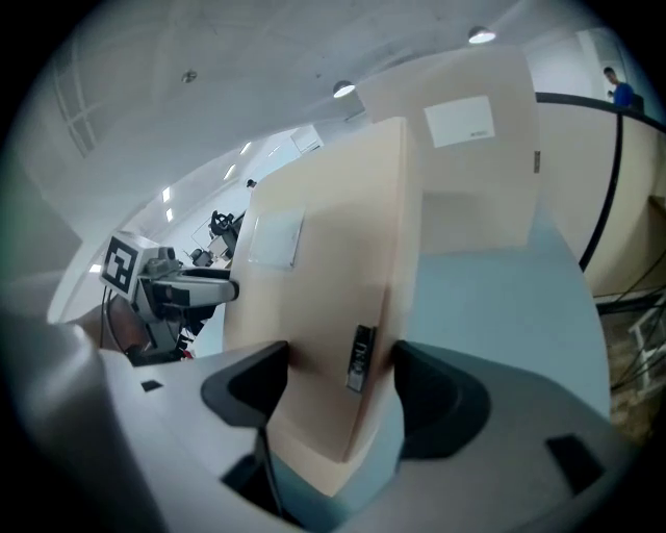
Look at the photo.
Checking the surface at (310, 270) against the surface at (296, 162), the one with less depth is the surface at (310, 270).
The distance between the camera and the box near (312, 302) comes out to 9.3 centimeters.
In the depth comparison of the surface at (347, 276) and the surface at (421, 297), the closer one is the surface at (347, 276).
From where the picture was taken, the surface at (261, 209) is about 13.9 centimeters away.
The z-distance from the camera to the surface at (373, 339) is 6.8 centimeters.
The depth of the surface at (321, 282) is 9.2 centimeters.
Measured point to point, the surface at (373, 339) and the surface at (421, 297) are 23.1 centimeters apart.
